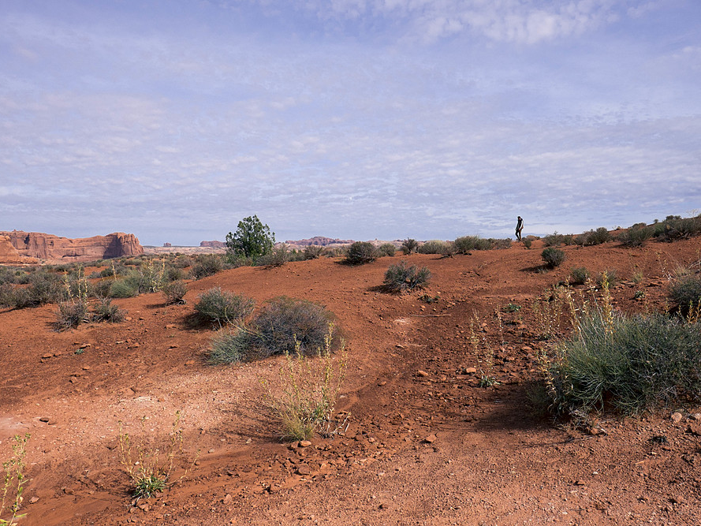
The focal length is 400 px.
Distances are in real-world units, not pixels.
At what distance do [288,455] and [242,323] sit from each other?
12.3 ft

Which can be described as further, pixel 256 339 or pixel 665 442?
pixel 256 339

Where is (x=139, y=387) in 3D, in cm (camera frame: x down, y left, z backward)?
(176, 296, -579)

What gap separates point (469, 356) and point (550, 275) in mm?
5107

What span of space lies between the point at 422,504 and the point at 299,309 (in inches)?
181

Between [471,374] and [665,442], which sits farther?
[471,374]

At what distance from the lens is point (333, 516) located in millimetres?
2803

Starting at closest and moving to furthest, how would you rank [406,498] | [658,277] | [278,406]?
[406,498], [278,406], [658,277]

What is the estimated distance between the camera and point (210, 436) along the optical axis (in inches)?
180

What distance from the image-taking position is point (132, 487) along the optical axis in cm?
363

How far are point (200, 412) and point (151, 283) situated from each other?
847cm

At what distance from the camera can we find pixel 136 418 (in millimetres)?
4942

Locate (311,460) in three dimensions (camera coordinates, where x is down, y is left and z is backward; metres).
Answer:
(1.85, 0.36, -3.78)

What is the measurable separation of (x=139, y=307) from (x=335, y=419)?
696 centimetres

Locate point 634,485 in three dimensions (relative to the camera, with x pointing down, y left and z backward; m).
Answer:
(1.53, -1.96, -2.72)

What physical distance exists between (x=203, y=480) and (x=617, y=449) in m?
3.48

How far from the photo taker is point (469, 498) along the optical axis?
2.84 m

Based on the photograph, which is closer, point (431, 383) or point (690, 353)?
point (690, 353)

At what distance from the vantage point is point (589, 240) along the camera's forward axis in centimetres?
1599

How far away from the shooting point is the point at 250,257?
2057cm

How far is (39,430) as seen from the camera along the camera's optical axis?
15.4 feet

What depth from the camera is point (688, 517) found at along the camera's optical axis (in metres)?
2.35

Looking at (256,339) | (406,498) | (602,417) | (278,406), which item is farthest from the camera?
(256,339)
